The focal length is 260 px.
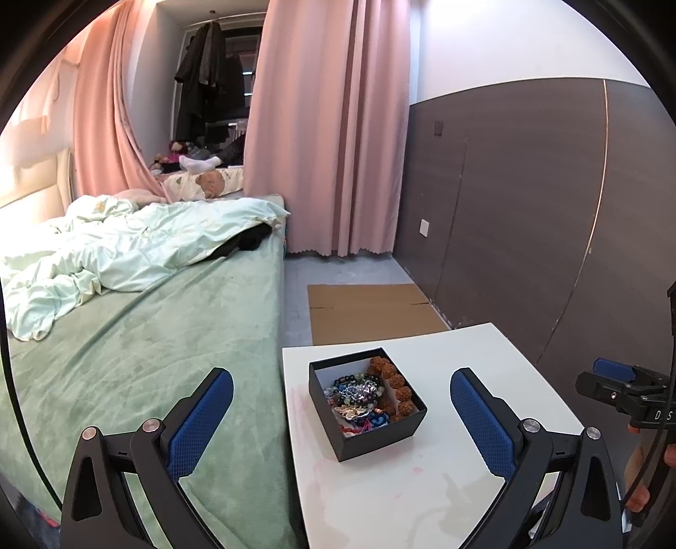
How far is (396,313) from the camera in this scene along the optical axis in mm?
1329

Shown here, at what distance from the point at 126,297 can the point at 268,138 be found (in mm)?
1349

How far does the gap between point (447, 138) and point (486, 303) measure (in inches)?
34.22

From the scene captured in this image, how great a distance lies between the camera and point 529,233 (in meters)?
0.711

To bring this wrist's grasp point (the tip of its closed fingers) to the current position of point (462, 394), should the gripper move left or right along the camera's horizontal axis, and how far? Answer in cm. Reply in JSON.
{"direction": "right", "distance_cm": 5.0}

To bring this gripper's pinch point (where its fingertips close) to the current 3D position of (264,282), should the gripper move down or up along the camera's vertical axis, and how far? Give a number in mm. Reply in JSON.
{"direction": "up", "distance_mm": 62}

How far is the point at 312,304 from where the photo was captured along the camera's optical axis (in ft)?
4.398

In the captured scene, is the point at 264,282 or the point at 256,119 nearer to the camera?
the point at 264,282

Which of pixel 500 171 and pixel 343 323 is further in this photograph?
pixel 343 323

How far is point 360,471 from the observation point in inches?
9.51

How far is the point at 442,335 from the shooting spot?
1.546ft

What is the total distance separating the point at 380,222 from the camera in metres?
1.735

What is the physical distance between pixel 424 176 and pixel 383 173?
28.7cm

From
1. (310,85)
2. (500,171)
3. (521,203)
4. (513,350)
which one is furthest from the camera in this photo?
(310,85)

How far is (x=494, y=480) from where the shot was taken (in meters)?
0.216

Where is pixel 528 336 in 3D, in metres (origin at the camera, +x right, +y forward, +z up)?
(0.655, 0.724, -0.149)

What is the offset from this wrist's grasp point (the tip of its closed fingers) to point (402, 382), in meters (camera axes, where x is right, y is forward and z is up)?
(0.074, 0.157, -0.070)

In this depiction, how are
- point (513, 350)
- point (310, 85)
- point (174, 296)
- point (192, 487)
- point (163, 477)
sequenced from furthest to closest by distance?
1. point (310, 85)
2. point (174, 296)
3. point (513, 350)
4. point (192, 487)
5. point (163, 477)

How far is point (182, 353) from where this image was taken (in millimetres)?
369

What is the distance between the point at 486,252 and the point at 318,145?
46.05 inches

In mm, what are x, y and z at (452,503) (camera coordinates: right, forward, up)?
(125, 199, -235)

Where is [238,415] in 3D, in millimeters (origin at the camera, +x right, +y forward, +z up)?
(-132, 292, -158)

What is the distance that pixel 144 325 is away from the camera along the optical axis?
41.1cm

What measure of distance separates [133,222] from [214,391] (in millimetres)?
1199

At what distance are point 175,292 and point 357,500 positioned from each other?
0.562 metres

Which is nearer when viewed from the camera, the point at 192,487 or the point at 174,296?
the point at 192,487

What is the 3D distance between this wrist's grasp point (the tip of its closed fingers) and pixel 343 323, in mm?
1105
